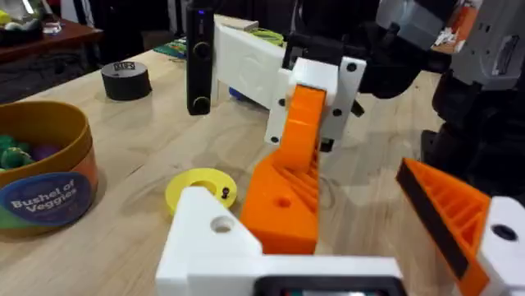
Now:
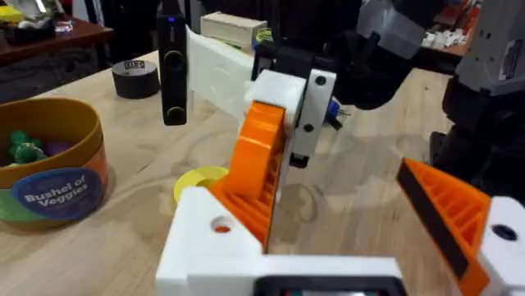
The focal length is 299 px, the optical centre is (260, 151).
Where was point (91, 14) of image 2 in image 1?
[80, 15]
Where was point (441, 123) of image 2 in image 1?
[432, 122]
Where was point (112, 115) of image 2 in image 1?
[101, 117]
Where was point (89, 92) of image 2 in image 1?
[77, 94]
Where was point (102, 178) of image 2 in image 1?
[91, 182]
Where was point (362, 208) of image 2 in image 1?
[355, 208]
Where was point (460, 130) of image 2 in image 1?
[450, 127]
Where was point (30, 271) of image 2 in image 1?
[18, 279]
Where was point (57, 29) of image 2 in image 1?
[45, 30]
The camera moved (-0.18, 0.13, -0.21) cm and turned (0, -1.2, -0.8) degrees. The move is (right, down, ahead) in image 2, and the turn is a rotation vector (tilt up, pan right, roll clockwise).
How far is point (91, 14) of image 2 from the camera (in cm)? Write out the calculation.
In image 1: (80, 15)
Lens distortion: small
Corrected for the turn = (80, 15) rotated by (0, 1.2, 0.8) degrees = (90, 14)
Disparity in x = 90 - 91 = -1 px, too small to triangulate
Estimated depth ≈ 206.9 cm
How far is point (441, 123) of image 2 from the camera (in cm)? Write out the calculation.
In image 1: (432, 122)
Lens distortion: small
Corrected for the turn = (432, 122) rotated by (0, 1.2, 0.8) degrees = (441, 124)
Disparity in y = 124 - 123 = 1 px, too small to triangulate
Estimated depth ≈ 60.4 cm
